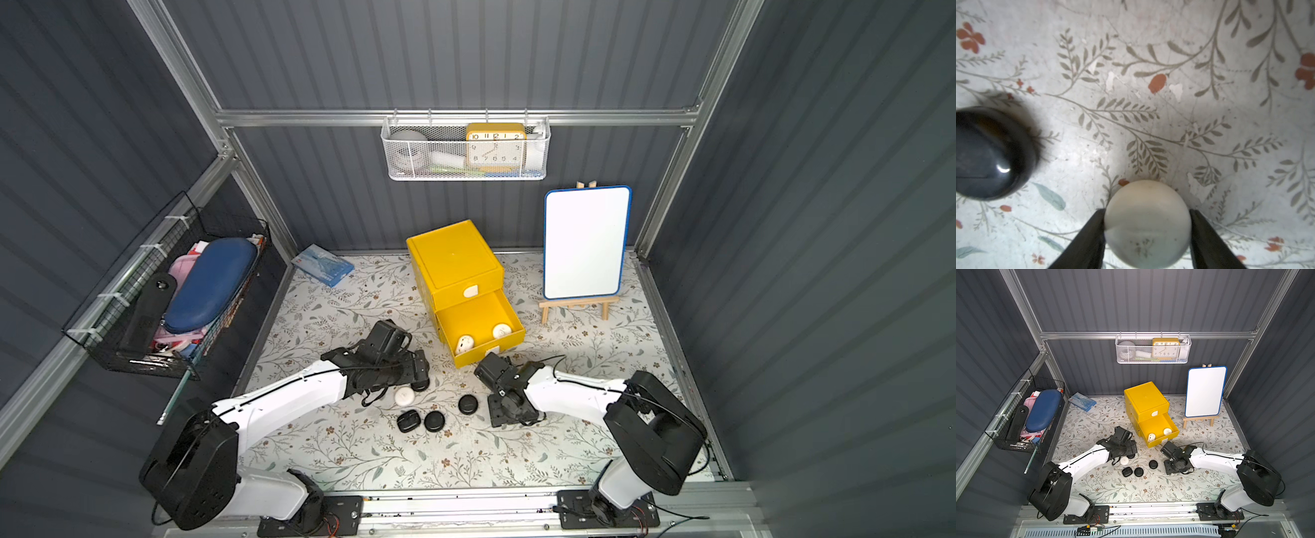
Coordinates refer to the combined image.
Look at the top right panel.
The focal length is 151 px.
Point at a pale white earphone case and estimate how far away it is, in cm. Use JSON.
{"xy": [1147, 223], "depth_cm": 8.0}
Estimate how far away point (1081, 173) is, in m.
0.10
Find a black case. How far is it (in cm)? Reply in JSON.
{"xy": [984, 153], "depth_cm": 7.6}
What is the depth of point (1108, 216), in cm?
8.4
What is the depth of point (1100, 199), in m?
0.10
